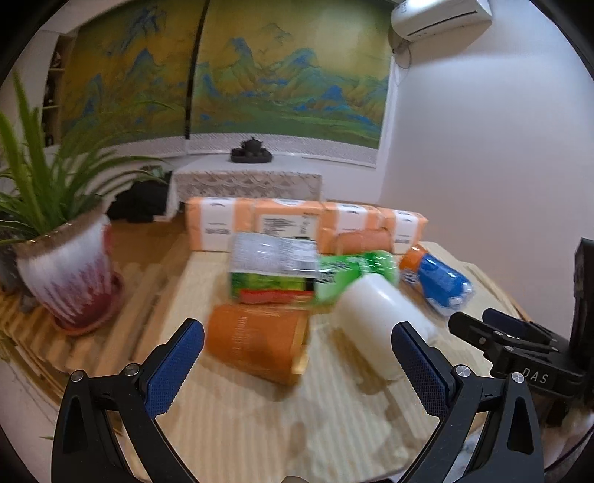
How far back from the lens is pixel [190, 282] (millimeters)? around 303 mm
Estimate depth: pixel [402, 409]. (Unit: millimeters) around 169 mm
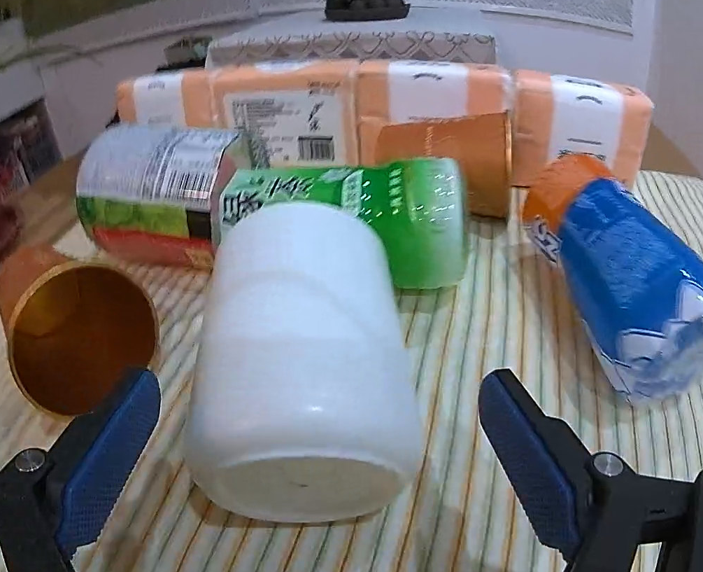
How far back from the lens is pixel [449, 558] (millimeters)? around 128 mm
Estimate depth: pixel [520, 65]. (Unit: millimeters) around 1430 mm
